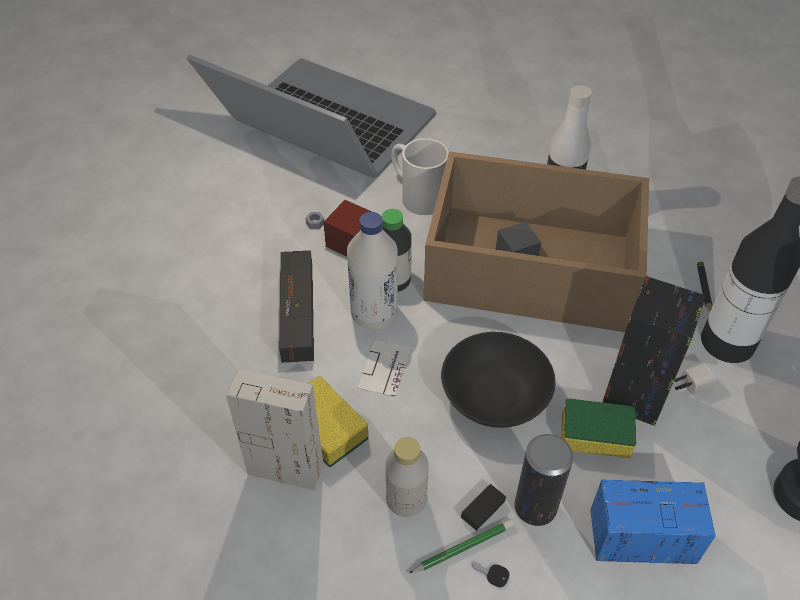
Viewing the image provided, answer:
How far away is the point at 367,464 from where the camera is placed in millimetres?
1112

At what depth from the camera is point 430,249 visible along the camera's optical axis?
1.20 meters

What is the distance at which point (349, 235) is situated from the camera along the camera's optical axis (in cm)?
130.0

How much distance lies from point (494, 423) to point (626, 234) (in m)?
0.44

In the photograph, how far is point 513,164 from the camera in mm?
1302

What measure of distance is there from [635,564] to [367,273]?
1.617 feet

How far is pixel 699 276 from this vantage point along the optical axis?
4.302 ft

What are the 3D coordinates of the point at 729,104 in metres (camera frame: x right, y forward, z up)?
(0.603, 1.588, 0.358)

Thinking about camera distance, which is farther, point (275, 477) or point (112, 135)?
point (112, 135)

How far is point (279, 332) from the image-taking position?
120.6 cm

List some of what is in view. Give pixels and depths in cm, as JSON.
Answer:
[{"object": "block", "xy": [483, 507], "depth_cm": 105.8}, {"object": "cube", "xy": [518, 240], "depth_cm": 129.7}]

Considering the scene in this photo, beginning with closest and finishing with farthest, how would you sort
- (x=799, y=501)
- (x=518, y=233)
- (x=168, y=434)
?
1. (x=799, y=501)
2. (x=168, y=434)
3. (x=518, y=233)

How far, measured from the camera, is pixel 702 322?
1262mm

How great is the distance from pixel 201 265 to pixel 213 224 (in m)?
0.09

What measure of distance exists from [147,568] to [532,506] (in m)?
0.46

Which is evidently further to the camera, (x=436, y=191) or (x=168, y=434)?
(x=436, y=191)

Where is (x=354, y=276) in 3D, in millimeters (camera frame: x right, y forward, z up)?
(-62, 1179, 32)

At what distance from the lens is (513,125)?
154.9 centimetres
